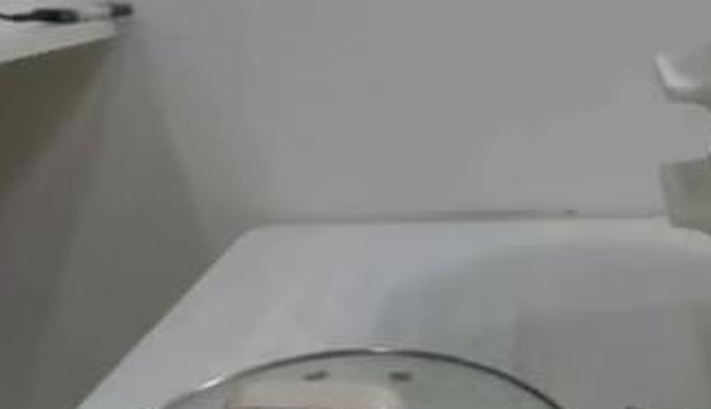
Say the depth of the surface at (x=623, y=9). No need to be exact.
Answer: 24 inches
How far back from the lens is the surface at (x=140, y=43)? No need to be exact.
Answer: 29 inches
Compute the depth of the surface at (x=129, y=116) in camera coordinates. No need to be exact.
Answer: 30 inches
